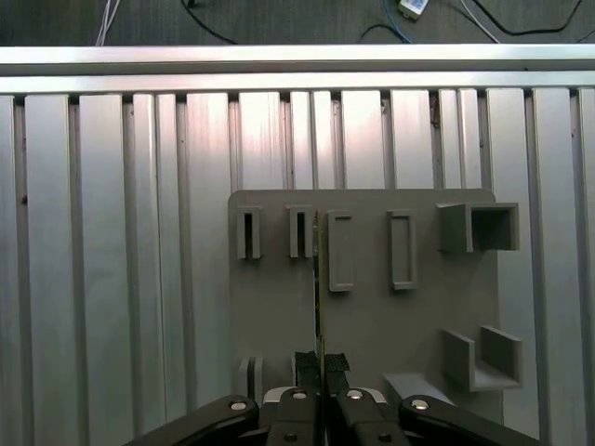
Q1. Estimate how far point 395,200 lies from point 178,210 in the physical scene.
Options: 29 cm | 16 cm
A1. 16 cm

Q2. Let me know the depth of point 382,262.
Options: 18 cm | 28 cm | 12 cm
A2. 28 cm

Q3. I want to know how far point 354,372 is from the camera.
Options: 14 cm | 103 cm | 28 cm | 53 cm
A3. 28 cm

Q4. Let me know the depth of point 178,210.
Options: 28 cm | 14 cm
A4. 28 cm

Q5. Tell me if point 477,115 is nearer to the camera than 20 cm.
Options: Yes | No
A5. No

